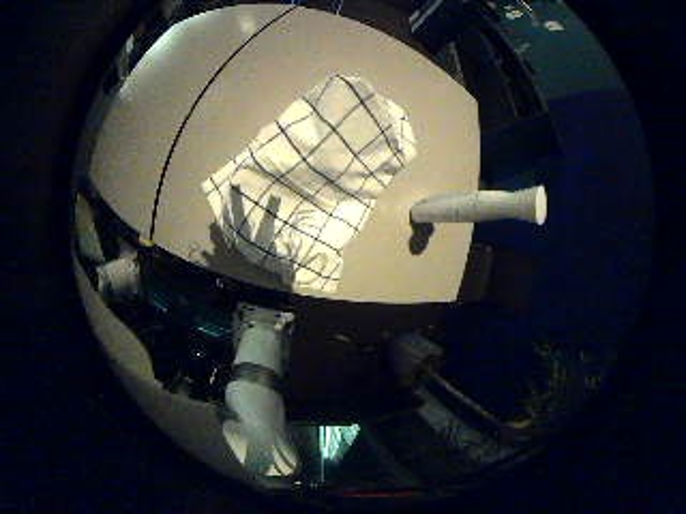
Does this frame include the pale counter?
yes
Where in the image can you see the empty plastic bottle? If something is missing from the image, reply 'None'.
None
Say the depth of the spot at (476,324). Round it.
roughly 125 centimetres
